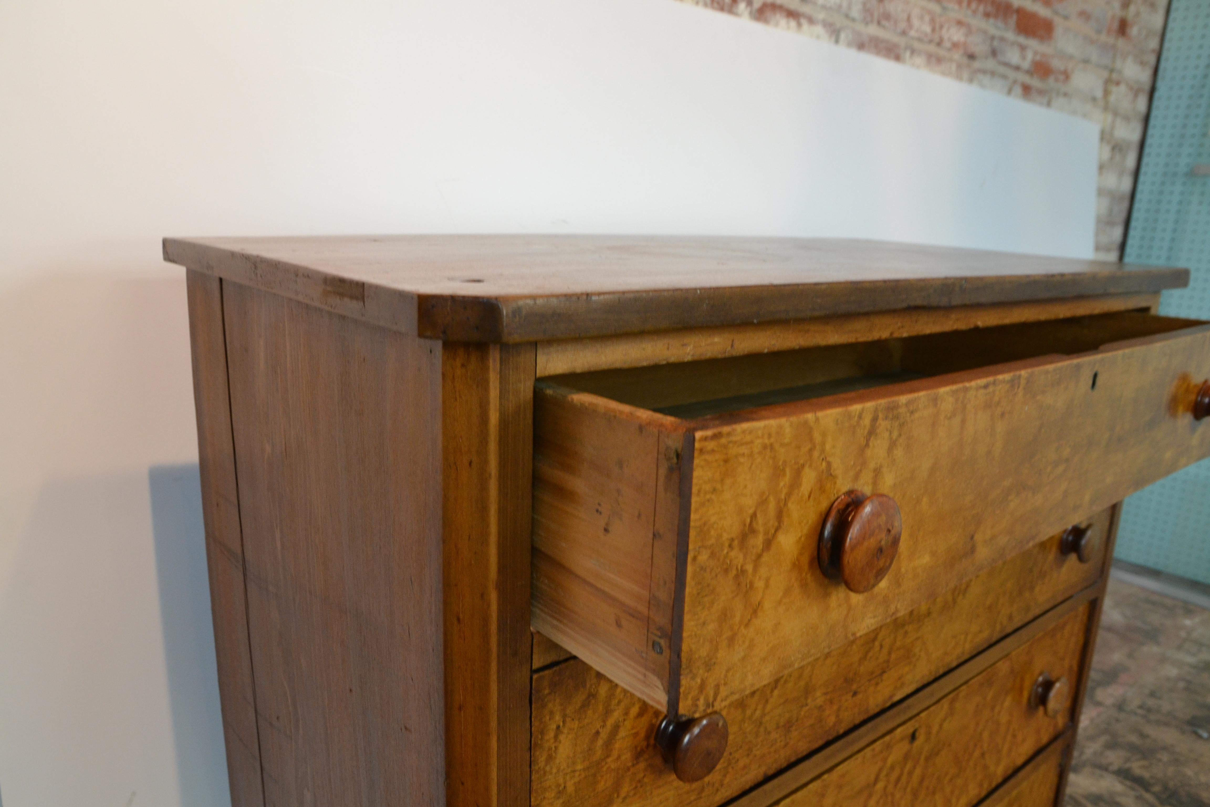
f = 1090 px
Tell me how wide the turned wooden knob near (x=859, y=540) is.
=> About 2 inches, judging by the image.
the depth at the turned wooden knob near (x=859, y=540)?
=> The turned wooden knob near (x=859, y=540) sits about 24 inches away.
